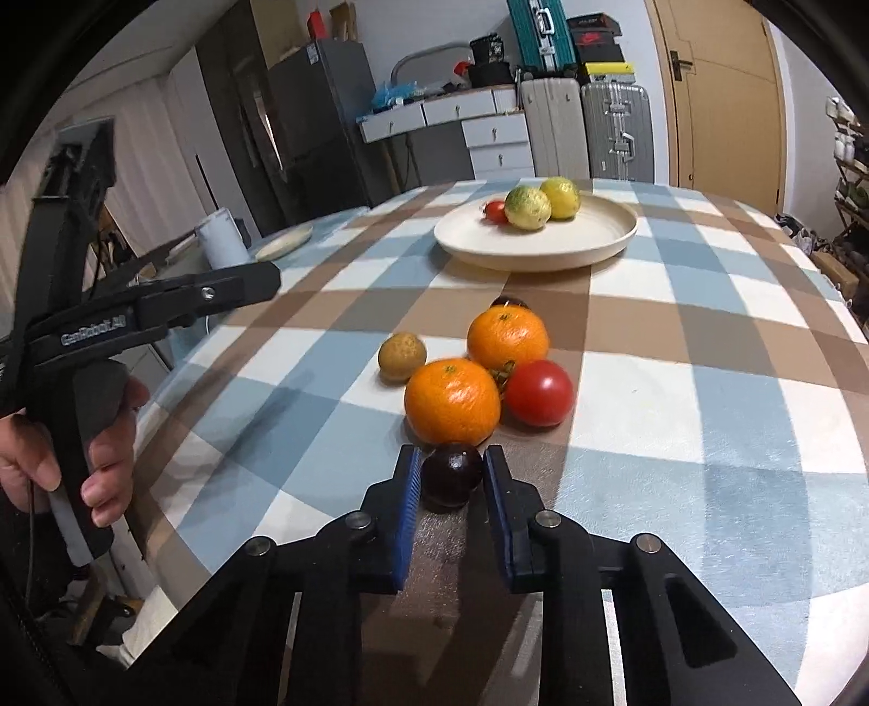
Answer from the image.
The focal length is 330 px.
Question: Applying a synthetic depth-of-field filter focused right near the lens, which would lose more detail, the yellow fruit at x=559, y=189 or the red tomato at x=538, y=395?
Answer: the yellow fruit

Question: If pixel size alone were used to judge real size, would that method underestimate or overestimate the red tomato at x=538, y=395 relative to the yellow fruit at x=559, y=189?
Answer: overestimate

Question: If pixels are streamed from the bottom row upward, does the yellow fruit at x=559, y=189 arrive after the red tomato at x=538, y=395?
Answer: yes

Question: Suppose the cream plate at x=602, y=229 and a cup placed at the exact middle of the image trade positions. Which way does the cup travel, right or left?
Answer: right

